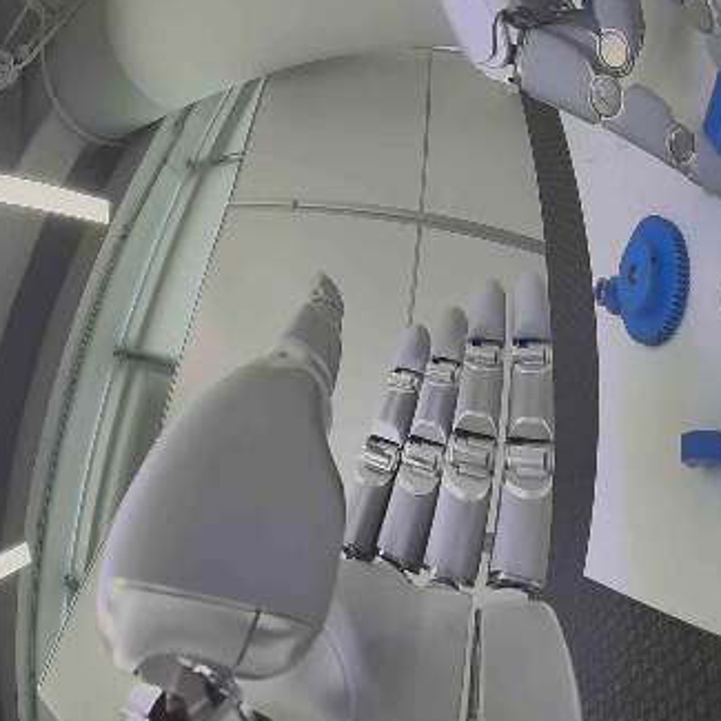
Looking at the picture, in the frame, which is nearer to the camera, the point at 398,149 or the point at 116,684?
the point at 116,684

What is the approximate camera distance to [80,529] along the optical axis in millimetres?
1279

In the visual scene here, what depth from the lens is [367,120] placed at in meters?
1.16

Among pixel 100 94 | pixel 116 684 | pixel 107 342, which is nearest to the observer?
pixel 116 684

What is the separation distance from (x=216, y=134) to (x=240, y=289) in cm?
158.4

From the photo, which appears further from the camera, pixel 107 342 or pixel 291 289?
pixel 107 342

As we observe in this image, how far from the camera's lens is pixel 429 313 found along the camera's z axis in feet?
3.20

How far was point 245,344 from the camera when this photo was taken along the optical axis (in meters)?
1.03

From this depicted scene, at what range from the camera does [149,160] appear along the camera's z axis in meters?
1.51

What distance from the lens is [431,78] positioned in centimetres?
117.8

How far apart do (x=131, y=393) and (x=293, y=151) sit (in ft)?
4.91

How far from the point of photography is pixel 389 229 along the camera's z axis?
105.0cm

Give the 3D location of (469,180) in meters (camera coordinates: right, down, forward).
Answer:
(0.427, -0.549, 1.054)

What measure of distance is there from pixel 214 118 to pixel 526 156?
223.5cm

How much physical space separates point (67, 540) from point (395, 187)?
2.53 m

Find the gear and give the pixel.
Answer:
[653,278]

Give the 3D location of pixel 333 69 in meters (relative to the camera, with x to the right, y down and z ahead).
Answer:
(-0.090, -1.177, 1.259)

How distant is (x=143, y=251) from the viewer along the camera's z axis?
1647mm
